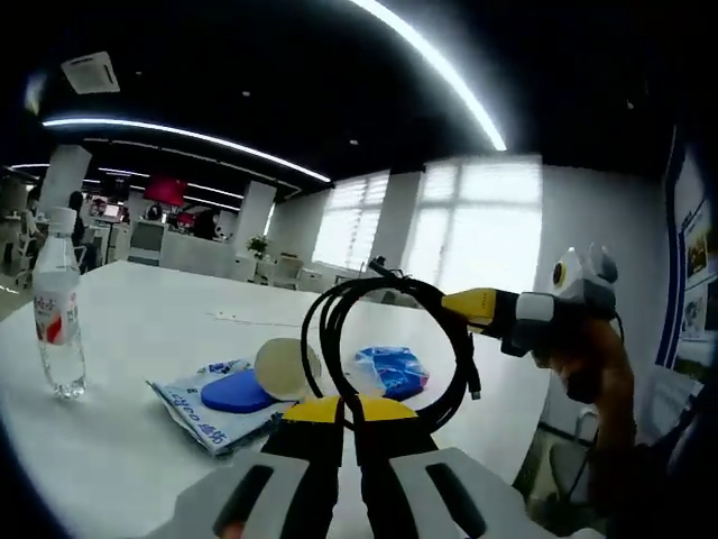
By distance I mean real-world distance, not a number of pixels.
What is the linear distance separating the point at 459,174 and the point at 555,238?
4.945 feet

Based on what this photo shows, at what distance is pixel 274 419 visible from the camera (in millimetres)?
201

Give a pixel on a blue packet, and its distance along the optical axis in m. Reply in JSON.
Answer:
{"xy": [387, 371], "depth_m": 0.352}

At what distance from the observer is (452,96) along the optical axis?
166.3cm

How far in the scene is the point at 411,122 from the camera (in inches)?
93.80

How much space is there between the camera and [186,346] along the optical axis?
303mm

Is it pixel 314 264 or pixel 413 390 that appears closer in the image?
pixel 413 390

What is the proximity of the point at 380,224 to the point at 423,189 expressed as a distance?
0.880m

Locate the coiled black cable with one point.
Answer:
(395,350)

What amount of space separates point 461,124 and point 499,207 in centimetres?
107.4

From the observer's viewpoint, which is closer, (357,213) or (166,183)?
(166,183)

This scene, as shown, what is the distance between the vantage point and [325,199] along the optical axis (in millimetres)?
5066

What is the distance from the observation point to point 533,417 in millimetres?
296

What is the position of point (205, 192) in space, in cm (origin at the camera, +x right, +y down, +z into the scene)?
(-362.3, -229.0, 468.2)

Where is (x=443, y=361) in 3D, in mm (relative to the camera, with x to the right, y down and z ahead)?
(240, 199, 582)

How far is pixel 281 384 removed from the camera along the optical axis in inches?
9.16

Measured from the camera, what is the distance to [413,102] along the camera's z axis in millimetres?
1986

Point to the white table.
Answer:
[123, 416]

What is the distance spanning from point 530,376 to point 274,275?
10.910 feet

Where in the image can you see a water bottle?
(56, 303)

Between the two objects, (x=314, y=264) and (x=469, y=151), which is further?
(x=314, y=264)
